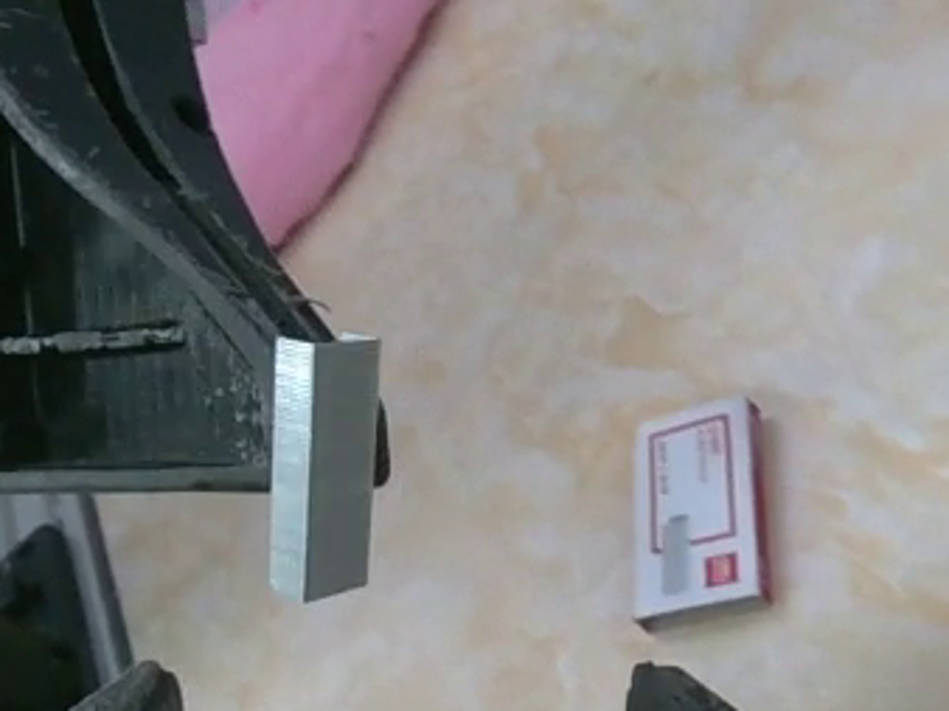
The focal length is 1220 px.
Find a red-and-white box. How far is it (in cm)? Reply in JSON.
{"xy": [694, 448], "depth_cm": 37.4}
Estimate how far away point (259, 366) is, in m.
0.173
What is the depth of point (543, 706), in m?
0.377
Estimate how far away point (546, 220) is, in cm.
49.1
